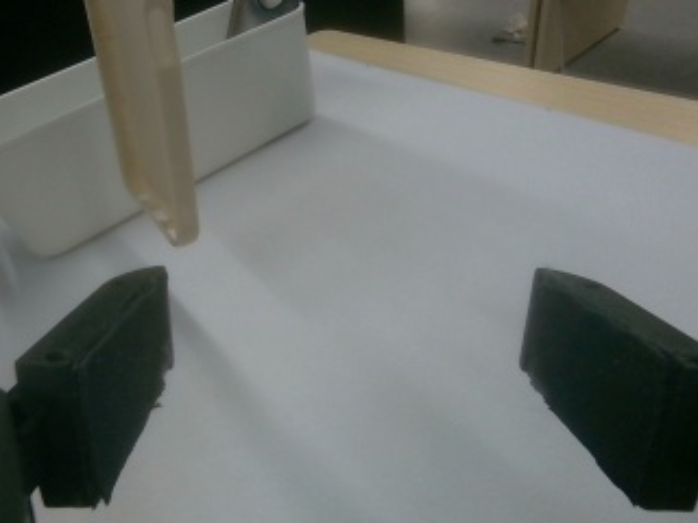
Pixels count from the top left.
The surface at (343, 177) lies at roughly 35.7 cm from the camera.
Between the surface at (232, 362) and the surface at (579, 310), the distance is 19.9 cm.
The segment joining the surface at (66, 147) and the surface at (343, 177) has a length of 19.3 cm.
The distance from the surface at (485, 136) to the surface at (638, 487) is 32.9 cm.
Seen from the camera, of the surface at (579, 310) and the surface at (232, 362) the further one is the surface at (232, 362).
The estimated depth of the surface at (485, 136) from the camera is 36.9 cm.
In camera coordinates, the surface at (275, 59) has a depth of 37.0 cm.
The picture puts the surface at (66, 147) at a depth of 29.9 cm.
